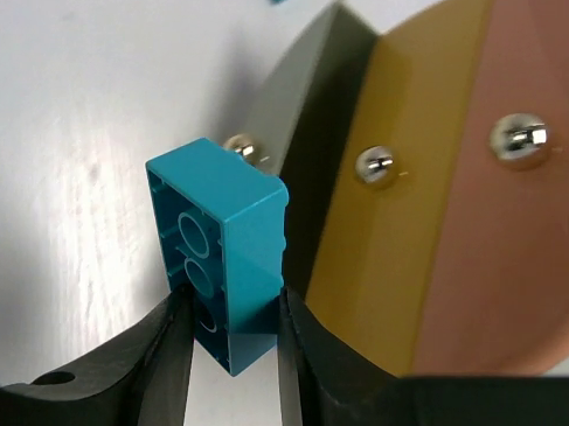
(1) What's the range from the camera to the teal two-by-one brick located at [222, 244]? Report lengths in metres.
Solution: approximately 0.106 metres
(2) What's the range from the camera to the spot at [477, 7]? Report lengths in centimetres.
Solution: approximately 25.2 centimetres
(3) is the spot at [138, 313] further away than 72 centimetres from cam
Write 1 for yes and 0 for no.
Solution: 0
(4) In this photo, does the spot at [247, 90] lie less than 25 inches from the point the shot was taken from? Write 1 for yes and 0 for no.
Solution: 1
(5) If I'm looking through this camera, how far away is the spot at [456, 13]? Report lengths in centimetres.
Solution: approximately 26.3 centimetres
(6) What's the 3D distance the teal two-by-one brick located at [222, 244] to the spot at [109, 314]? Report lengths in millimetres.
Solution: approximately 216 millimetres
